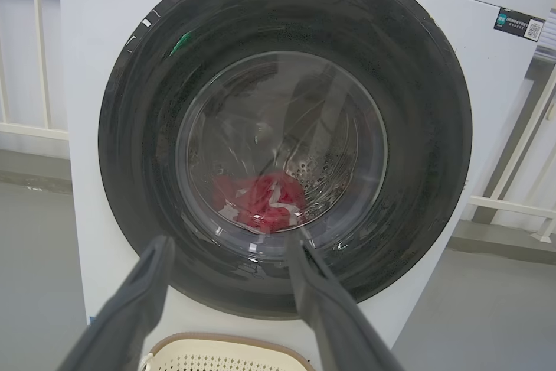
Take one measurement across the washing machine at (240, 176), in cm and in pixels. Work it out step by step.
Physical size: about 56.7 cm
Opposite edges: (72, 176), (478, 176)
Size in the image = 478 - 72 = 406 px
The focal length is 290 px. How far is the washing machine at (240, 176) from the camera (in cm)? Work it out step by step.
Distance from the camera = focal length * physical size / size in the image = 290 * 56.7 / 406 = 40.5 cm
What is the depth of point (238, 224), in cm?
49.8
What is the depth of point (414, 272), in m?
0.453
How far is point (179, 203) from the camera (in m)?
0.417
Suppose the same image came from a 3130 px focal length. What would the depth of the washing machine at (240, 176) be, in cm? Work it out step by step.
Distance from the camera = focal length * physical size / size in the image = 3130 * 56.7 / 406 = 437.1 cm
